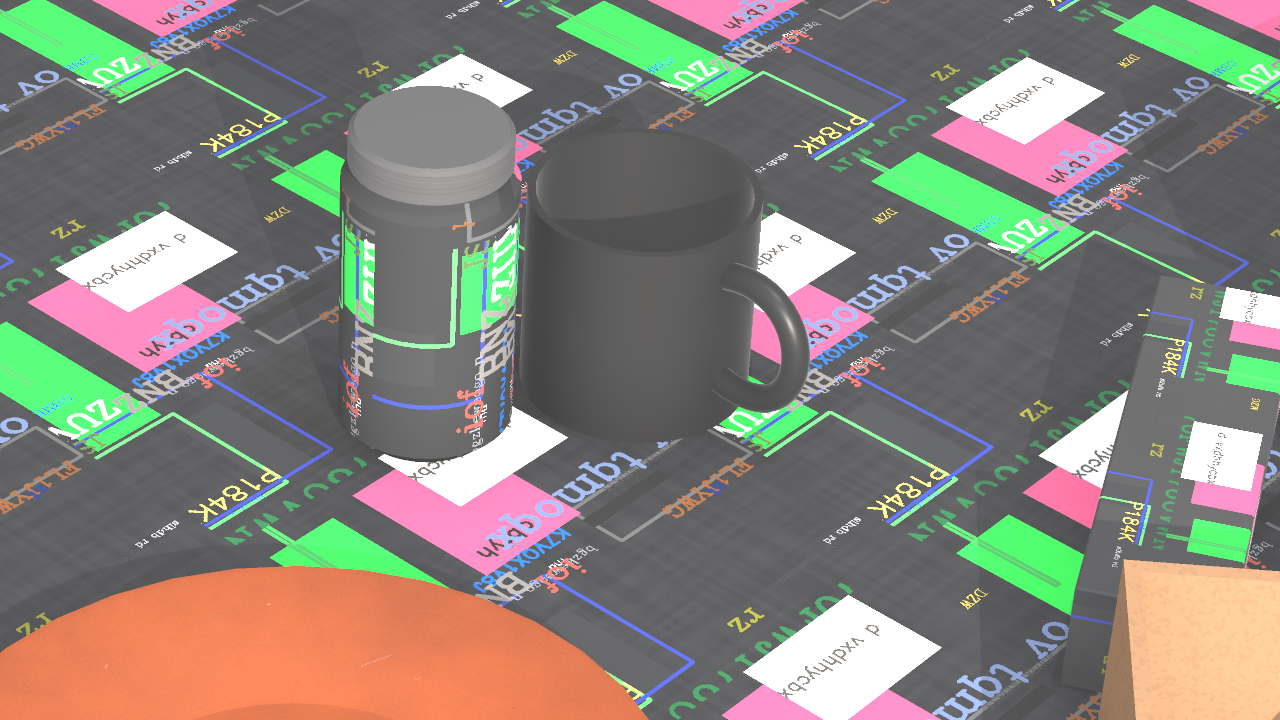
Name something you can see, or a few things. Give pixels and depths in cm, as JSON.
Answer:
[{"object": "jar", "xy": [428, 273], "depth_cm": 127.2}, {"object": "box", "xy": [1181, 453], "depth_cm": 128.3}]

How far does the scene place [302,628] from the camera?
122.9 centimetres

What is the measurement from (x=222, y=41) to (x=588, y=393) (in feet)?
0.972

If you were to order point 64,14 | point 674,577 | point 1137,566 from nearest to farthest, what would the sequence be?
point 1137,566, point 674,577, point 64,14

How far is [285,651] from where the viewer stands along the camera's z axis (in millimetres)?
1223

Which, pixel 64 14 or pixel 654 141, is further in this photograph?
pixel 64 14

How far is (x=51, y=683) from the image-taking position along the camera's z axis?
1198mm

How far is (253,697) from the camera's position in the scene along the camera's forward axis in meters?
1.212

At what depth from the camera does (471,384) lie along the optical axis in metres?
1.304

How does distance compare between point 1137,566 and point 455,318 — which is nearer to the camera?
point 1137,566

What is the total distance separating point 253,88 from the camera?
4.981ft

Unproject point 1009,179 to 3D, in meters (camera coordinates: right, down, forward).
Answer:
(0.144, -0.070, 1.493)

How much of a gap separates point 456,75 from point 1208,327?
0.347 metres

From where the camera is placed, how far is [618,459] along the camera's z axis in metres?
1.332

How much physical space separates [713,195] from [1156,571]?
260 millimetres

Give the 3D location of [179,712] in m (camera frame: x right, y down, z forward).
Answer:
(-0.144, 0.111, 1.204)

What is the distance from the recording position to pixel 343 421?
1.330m

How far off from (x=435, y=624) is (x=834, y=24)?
44.2cm
